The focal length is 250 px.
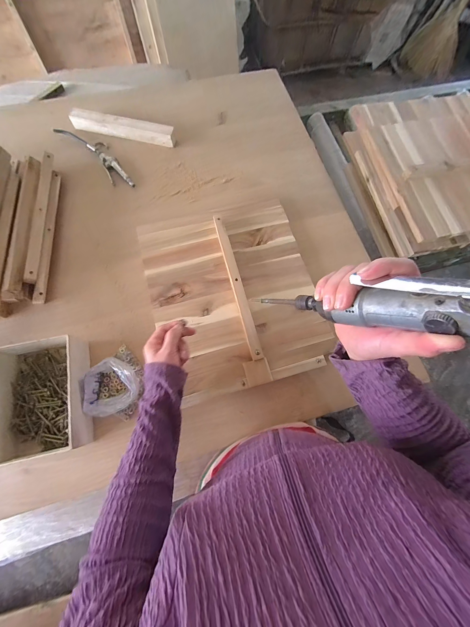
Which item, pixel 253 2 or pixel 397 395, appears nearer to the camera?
pixel 397 395

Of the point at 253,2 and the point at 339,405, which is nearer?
the point at 339,405

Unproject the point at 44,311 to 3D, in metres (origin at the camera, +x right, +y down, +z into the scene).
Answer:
(-0.403, -0.004, 0.527)

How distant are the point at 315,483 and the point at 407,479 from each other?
0.263 feet

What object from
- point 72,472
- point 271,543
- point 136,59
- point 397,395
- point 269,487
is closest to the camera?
point 271,543

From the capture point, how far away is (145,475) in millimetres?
321

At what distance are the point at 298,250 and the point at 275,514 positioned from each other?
0.499 meters

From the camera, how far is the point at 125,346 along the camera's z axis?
51.0cm

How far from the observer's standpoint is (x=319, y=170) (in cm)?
66.3

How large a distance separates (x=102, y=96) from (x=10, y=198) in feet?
1.550

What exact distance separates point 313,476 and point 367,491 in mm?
45

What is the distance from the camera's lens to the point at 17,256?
51.3 cm

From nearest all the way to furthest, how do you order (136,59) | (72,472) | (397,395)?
(397,395), (72,472), (136,59)

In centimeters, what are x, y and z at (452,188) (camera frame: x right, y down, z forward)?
(52.9, -30.3, 60.5)

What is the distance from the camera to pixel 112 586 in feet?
0.785

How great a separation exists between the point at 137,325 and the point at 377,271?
0.465 metres

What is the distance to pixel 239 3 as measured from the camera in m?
1.528

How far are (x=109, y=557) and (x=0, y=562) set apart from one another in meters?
0.433

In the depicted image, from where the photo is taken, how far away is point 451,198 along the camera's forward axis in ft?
1.974

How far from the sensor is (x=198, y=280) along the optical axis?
0.546 metres

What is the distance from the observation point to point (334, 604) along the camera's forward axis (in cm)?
15.1

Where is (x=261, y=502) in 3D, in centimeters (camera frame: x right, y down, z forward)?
(2.4, 16.8, 22.1)

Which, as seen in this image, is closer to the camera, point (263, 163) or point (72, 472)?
point (72, 472)
